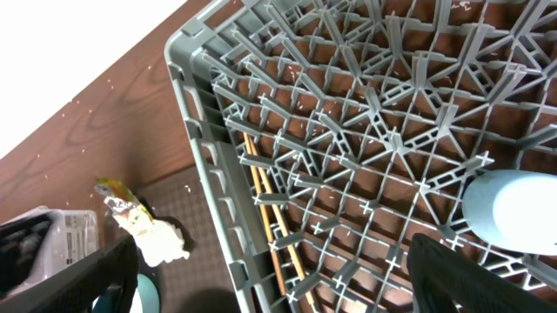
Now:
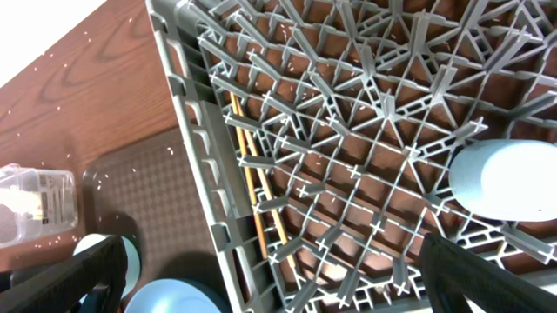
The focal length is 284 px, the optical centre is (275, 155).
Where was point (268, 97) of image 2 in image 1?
[279, 138]
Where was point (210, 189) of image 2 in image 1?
[227, 226]
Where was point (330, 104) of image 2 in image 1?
[339, 140]
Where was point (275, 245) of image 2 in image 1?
[293, 281]
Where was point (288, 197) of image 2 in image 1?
[304, 232]
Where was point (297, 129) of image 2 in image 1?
[309, 165]
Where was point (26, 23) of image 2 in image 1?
[58, 75]
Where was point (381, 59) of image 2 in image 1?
[386, 95]
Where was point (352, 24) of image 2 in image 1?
[355, 65]
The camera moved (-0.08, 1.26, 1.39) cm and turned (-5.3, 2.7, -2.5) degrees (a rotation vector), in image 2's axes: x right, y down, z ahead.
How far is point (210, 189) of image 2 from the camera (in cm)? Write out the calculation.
Same point in image 1: (227, 226)
Lens distortion: small
Without the rotation = (227, 226) rotated by (5.3, -2.7, 2.5) degrees = (212, 197)
Parallax in y = 197 - 189 = 8 px, too small to triangulate
Estimated depth ~ 32.2 cm
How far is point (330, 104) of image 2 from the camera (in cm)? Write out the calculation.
Same point in image 1: (339, 140)
Lens distortion: small
Without the rotation = (339, 140) rotated by (5.3, -2.7, 2.5) degrees = (327, 116)
Parallax in y = 116 - 104 = 12 px
Pixels from centre = 116 - 155 = -39 px
Depth = (focal length * move down - pixels from centre * move ahead) / parallax = (284 * 1.26 - (-39) * 1.39) / 12 = (357.84 - (-54.21)) / 12 = 412.05 / 12 = 34.3 cm
